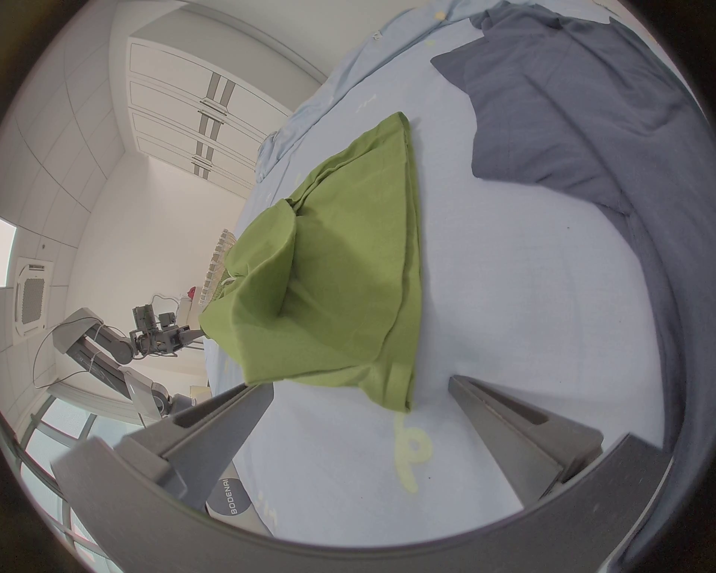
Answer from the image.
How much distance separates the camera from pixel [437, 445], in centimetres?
7.0cm
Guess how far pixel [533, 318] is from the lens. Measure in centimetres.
6.2cm
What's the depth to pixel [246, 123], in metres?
1.019m
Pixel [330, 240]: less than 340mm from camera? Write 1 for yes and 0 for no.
1
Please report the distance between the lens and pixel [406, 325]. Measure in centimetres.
9.8cm
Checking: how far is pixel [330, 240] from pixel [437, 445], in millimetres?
154mm
